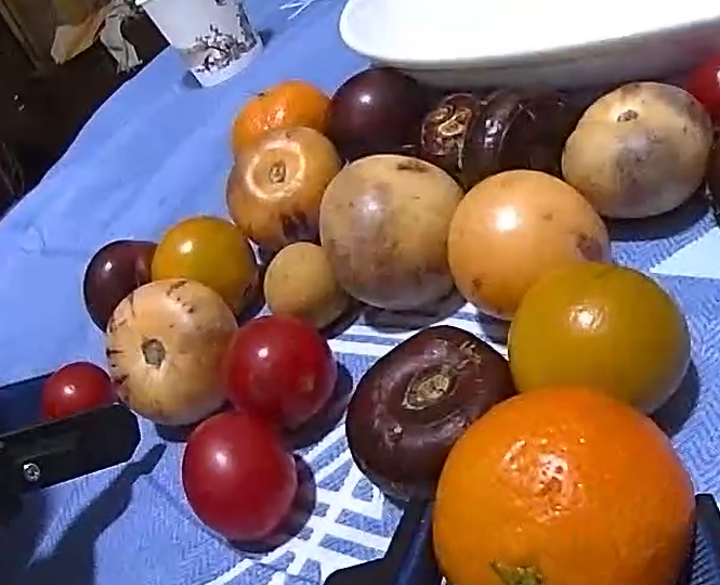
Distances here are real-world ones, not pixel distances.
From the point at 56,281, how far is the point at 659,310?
12.95 inches

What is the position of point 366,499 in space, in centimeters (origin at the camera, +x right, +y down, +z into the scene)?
(0.0, 5.0, 15.9)

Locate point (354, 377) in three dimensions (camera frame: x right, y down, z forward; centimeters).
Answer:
(-0.2, 2.4, 18.9)

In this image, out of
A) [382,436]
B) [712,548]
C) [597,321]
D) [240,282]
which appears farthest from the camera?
[240,282]

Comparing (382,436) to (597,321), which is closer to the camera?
(597,321)

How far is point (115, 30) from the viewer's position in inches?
56.53

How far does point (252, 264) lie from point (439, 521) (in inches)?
5.60

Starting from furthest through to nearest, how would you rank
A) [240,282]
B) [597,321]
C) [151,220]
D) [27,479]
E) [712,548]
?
[151,220]
[240,282]
[27,479]
[597,321]
[712,548]

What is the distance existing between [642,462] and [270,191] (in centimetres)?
16.8

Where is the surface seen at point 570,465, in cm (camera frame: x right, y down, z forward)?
(3.1, 2.6, 9.4)

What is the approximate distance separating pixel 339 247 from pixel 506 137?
0.054m

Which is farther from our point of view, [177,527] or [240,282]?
[240,282]

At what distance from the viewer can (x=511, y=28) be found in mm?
283

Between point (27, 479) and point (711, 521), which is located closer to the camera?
point (711, 521)

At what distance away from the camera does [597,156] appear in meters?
0.164

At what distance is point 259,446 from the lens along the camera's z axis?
158 millimetres

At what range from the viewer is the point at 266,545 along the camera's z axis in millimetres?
161

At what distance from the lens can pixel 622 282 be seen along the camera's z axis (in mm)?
123

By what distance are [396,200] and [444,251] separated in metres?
0.018

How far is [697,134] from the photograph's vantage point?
157 millimetres

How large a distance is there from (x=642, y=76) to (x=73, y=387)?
219 millimetres

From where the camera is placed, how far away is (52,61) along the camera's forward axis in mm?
1684

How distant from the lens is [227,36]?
0.433 metres
